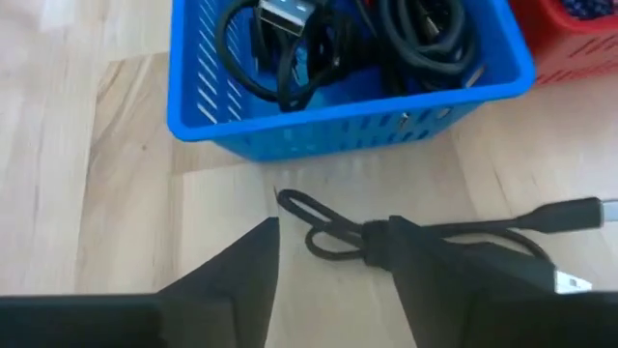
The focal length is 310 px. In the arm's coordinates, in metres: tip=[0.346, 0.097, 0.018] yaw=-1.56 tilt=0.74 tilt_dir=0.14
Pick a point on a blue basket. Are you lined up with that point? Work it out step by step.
Blue basket: at (352, 119)
Spot straight below the gripper: (338, 242)
Error right in the picture ≈ 0.007 m
Error up in the picture ≈ 0.028 m
Picture right, in the arm's axes = (cos(yaw), sin(yaw)) = (cos(-1.56), sin(-1.56)) = (0.011, -1.000)
Picture up, in the arm's axes = (-sin(yaw), cos(yaw)) = (1.000, 0.011)
Move = error right × picture right + error up × picture up = 0.007 × (0.011, -1.000) + 0.028 × (1.000, 0.011) = (0.028, -0.007) m
Target = tip + move = (0.346, 0.097) + (0.028, -0.007) = (0.374, 0.090) m
Distance to move = √(0.028² + (-0.007)²) = 0.029 m
Lined up (within 0.02 m)? 0.029 ≥ 0.02, so no
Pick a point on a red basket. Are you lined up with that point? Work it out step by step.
Red basket: at (572, 43)
Spot straight below the gripper: (338, 242)
Error right in the picture ≈ 0.083 m
Error up in the picture ≈ 0.058 m
Picture right, in the arm's axes = (cos(yaw), sin(yaw)) = (cos(-1.56), sin(-1.56)) = (0.011, -1.000)
Picture up, in the arm's axes = (-sin(yaw), cos(yaw)) = (1.000, 0.011)
Move = error right × picture right + error up × picture up = 0.083 × (0.011, -1.000) + 0.058 × (1.000, 0.011) = (0.059, -0.082) m
Target = tip + move = (0.346, 0.097) + (0.059, -0.082) = (0.405, 0.015) m
Distance to move = √(0.059² + (-0.082)²) = 0.101 m
Lined up (within 0.02 m)? 0.101 ≥ 0.02, so no
